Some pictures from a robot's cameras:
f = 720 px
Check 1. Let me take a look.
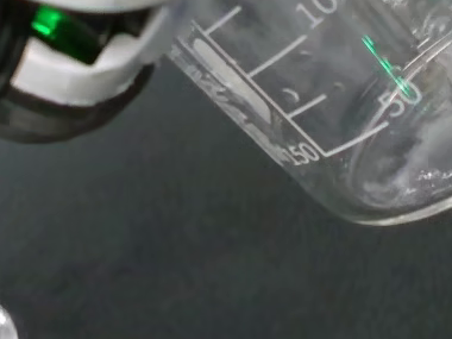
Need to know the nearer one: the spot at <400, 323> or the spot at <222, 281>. That would be the spot at <400, 323>.
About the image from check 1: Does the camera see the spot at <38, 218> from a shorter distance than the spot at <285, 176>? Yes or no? No.
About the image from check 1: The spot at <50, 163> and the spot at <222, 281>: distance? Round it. It comes to 5 in.
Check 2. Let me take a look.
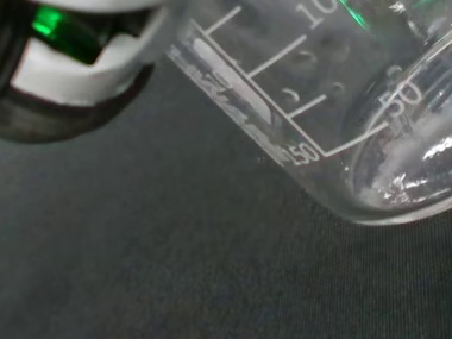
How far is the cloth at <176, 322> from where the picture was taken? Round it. 7 in from the camera.
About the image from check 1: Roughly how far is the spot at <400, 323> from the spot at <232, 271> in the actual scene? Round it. They're about 2 in apart.
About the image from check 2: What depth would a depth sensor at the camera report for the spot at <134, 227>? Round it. Depth: 9 in.
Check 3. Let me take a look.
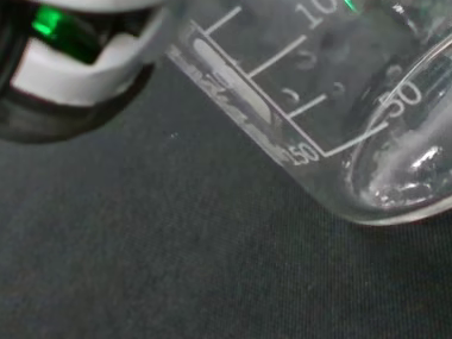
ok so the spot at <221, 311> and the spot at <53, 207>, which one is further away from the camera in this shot The spot at <53, 207>, I'd say.
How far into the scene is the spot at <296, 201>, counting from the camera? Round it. It's about 6 in away.
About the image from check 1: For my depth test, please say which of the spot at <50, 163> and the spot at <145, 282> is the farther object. I think the spot at <50, 163>.
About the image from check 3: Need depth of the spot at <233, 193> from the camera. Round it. It's about 7 in away.
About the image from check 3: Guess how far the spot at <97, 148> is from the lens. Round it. 9 in, roughly.
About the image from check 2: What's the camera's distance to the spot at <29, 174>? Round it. The camera is 11 in from the spot at <29, 174>.
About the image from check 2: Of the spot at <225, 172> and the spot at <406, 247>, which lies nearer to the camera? The spot at <406, 247> is in front.
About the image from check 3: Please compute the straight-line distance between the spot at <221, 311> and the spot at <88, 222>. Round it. 3 in or so.
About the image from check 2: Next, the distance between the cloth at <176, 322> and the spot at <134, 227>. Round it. About 2 in apart.
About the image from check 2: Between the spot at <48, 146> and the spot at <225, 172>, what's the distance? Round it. Around 4 in, point to point.
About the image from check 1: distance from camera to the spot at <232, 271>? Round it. 9 in, roughly.
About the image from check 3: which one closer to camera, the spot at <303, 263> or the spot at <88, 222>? I'd say the spot at <303, 263>.
